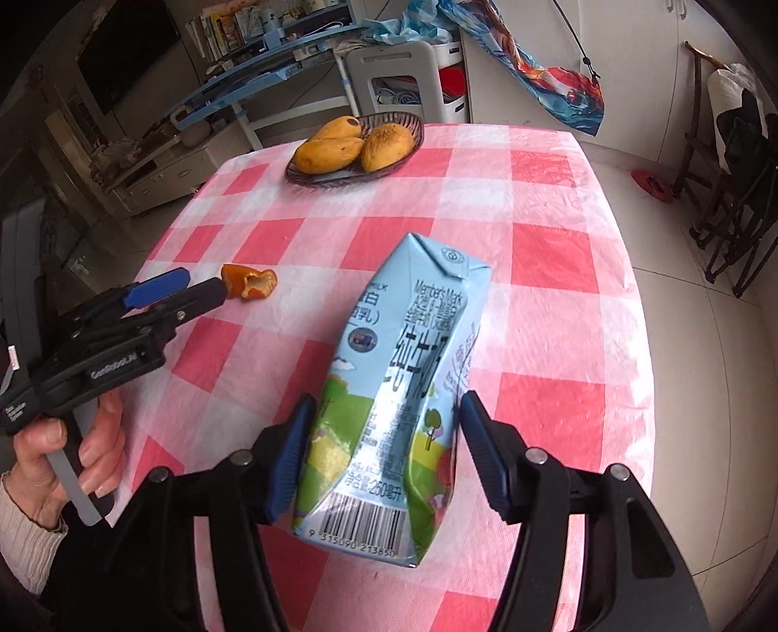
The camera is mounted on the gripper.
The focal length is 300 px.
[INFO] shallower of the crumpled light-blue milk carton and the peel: the crumpled light-blue milk carton
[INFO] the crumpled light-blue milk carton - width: 4.5 cm
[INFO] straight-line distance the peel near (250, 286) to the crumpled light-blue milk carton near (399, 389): 15.2 cm
